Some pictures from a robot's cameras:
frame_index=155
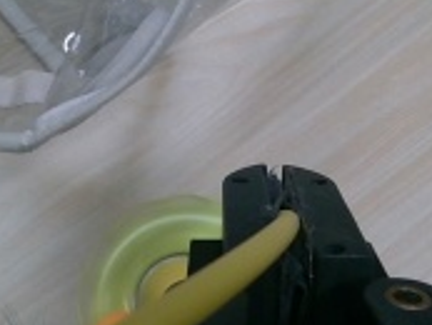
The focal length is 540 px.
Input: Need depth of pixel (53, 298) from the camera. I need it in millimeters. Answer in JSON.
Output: {"result_mm": 262}
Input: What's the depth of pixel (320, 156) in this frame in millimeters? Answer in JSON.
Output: {"result_mm": 295}
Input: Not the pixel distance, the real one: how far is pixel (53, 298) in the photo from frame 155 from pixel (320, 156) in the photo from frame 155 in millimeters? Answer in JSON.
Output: {"result_mm": 156}
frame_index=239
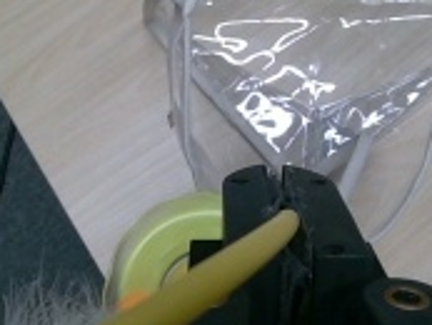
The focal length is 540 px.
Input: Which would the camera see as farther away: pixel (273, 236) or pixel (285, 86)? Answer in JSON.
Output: {"result": "pixel (285, 86)"}
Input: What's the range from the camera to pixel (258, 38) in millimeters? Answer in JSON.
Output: {"result_mm": 457}
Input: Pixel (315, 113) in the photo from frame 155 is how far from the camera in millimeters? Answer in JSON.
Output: {"result_mm": 304}
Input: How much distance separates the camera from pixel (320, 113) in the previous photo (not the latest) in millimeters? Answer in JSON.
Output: {"result_mm": 304}
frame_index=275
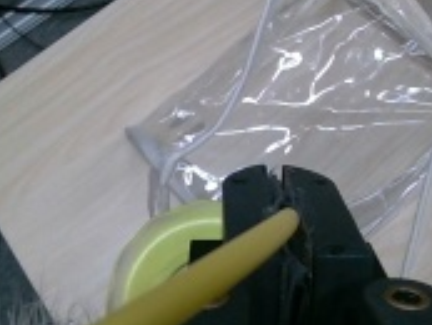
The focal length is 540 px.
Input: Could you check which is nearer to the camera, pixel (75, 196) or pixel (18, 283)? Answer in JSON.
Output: {"result": "pixel (75, 196)"}
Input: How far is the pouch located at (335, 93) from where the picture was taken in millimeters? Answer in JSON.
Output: {"result_mm": 476}
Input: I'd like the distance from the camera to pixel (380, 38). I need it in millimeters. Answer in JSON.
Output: {"result_mm": 482}
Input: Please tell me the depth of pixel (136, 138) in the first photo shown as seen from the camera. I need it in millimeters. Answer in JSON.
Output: {"result_mm": 292}
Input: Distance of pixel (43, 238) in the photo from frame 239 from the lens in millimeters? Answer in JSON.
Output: {"result_mm": 1101}
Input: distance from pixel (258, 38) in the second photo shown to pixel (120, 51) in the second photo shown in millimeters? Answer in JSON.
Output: {"result_mm": 119}
